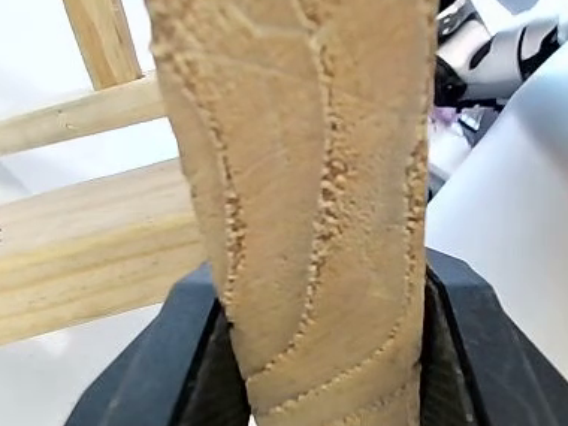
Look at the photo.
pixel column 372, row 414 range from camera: 8 cm
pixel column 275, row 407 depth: 8 cm
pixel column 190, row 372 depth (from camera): 6 cm
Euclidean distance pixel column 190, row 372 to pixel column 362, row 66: 5 cm
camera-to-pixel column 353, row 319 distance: 7 cm
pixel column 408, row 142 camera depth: 6 cm
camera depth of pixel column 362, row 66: 6 cm
